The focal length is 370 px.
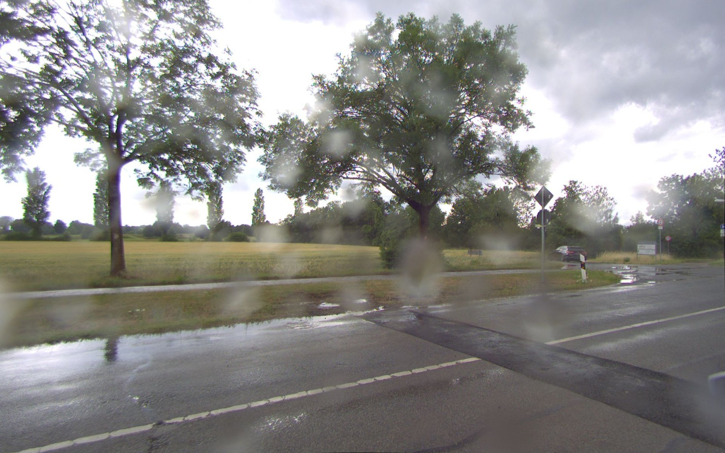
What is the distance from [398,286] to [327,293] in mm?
2435

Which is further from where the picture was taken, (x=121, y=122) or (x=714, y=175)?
(x=714, y=175)

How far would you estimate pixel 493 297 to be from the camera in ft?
31.4

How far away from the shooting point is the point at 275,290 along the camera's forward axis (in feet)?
34.1

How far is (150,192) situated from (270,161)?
526cm

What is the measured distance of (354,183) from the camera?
2473 cm

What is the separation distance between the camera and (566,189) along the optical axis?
5447cm

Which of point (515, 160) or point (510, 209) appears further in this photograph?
point (510, 209)

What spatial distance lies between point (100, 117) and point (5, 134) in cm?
252

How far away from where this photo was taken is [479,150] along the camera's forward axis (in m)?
20.2

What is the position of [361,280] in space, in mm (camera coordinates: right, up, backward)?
(-132, -1656, -12435)

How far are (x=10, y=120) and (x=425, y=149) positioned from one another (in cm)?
1378

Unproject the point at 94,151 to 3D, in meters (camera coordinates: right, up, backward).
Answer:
(-11.44, 3.14, -15.74)

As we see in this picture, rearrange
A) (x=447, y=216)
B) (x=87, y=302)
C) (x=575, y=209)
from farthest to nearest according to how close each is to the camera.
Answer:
(x=447, y=216), (x=575, y=209), (x=87, y=302)

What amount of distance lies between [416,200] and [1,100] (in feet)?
53.2

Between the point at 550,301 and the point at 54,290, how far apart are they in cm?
1322

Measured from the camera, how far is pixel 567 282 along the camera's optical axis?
11948 millimetres

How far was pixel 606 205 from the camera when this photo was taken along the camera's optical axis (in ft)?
180

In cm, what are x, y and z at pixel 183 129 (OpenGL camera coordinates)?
(-569, 299, -1163)

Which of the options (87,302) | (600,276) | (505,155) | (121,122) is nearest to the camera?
(87,302)

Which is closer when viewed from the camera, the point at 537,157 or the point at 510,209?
the point at 537,157

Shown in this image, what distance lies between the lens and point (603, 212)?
2141 inches

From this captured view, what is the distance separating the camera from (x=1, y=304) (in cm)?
796
